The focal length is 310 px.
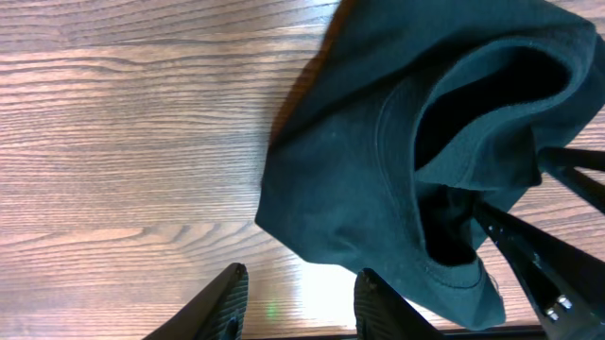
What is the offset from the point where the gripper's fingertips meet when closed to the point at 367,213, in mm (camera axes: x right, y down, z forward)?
(39, -8, 91)

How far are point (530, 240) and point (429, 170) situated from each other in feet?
0.19

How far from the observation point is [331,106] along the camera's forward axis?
201 millimetres

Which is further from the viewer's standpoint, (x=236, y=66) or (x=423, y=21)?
(x=236, y=66)

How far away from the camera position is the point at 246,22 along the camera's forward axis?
0.645 feet

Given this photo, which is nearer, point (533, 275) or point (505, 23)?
point (533, 275)

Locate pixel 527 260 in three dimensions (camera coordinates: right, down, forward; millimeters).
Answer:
(121, 48, 165)

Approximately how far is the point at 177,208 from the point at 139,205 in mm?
34

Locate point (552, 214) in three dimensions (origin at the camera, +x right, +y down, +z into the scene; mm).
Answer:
(236, 42, 289)

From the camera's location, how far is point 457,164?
173 millimetres

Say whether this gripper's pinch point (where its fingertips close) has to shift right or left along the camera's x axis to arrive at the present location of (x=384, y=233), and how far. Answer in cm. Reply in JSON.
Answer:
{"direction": "right", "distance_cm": 4.9}

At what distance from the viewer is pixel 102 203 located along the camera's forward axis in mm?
277

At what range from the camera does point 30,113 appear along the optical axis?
229mm

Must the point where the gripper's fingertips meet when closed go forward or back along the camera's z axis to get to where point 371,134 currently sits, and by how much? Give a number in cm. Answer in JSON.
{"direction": "forward", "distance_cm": 7.2}

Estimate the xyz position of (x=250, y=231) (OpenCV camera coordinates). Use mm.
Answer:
(-52, 59, 297)

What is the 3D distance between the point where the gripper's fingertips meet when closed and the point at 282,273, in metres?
0.25

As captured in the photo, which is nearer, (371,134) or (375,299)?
(375,299)

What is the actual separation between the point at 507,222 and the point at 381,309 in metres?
0.14

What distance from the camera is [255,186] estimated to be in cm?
26.8

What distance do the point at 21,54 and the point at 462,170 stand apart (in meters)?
0.29

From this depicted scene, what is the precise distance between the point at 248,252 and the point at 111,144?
0.521ft

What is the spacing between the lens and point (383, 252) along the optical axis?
0.629 feet

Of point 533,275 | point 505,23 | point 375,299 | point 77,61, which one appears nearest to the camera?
point 375,299

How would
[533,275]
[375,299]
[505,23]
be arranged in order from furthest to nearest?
[505,23]
[533,275]
[375,299]

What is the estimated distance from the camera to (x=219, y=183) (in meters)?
0.27

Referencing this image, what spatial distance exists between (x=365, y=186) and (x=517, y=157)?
0.358 ft

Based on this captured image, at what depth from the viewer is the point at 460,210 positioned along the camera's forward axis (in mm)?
221
